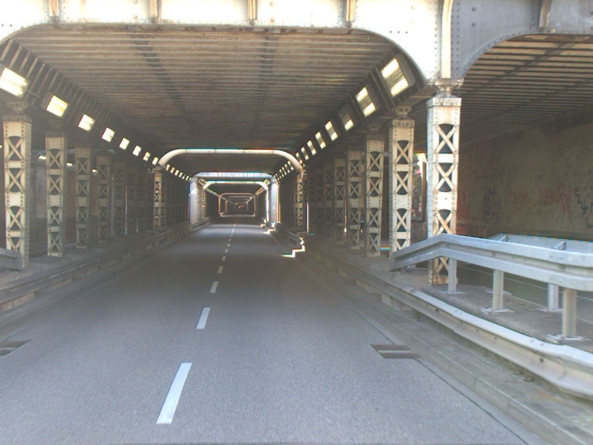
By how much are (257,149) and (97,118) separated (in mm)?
18476

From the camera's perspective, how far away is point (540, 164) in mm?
25521

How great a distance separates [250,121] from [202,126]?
2416mm

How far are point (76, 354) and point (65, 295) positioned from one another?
650 centimetres

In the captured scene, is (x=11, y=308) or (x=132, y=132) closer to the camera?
(x=11, y=308)

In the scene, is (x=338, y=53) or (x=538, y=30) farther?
(x=338, y=53)

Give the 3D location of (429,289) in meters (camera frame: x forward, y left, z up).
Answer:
(12.12, -1.99, -0.96)

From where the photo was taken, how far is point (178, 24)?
12.9 metres

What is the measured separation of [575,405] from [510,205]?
2240 cm

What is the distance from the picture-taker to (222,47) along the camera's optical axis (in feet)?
48.1

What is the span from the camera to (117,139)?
26.9 meters

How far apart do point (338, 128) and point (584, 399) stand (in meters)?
18.1

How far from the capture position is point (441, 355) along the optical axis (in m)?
9.54

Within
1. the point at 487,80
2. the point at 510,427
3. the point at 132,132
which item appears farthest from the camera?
the point at 132,132

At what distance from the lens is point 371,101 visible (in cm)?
1772

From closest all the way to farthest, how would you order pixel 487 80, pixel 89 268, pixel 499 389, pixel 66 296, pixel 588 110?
pixel 499 389 < pixel 66 296 < pixel 487 80 < pixel 89 268 < pixel 588 110

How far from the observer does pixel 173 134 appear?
3225 centimetres

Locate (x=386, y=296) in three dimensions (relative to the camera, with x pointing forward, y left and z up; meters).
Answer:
(15.63, -1.74, -1.36)

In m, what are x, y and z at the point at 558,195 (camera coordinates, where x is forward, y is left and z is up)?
(24.16, -7.79, 0.76)

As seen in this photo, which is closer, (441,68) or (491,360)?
(491,360)

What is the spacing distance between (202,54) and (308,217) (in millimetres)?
22132

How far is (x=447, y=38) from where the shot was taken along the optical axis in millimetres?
13065

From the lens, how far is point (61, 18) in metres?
12.7
